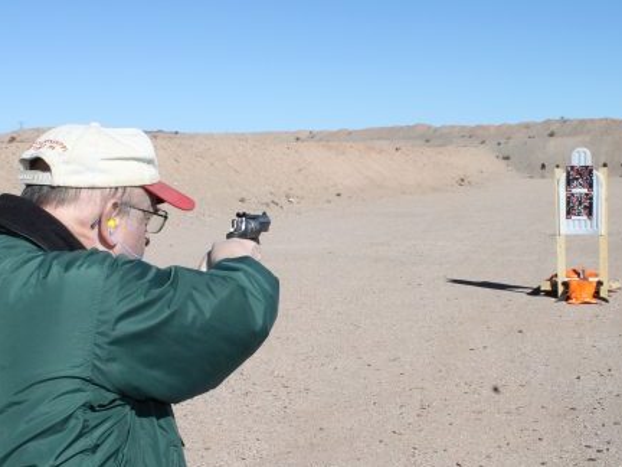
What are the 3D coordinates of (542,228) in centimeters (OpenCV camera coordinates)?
(547, -12, 2434)

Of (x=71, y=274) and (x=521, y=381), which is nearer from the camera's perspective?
(x=71, y=274)

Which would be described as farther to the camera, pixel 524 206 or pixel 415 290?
pixel 524 206

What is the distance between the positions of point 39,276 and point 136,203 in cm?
35

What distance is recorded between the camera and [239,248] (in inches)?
91.0

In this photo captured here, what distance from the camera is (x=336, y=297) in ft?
42.3

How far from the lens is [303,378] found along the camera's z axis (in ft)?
27.1

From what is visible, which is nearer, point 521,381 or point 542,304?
point 521,381

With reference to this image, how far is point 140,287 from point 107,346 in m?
0.13

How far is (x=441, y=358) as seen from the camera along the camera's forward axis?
29.1ft

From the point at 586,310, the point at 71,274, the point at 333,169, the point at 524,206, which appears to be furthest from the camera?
the point at 333,169

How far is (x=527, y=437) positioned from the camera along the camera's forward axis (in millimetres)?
6367

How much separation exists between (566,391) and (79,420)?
6.06 metres

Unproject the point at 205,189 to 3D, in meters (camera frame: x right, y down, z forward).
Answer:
(-3.69, -1.53, 35.85)

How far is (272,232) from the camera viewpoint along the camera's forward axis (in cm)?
2436

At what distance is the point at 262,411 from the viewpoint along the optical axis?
23.7 feet

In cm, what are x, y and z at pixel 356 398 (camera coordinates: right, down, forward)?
(33, 121, 752)

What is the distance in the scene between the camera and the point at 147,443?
7.09ft

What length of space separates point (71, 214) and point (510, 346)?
7534mm

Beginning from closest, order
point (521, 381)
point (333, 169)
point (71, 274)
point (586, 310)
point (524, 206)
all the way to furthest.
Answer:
point (71, 274), point (521, 381), point (586, 310), point (524, 206), point (333, 169)

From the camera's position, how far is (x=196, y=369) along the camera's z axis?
205cm

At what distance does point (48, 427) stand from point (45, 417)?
0.02m

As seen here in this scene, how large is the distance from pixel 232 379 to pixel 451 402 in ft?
6.25
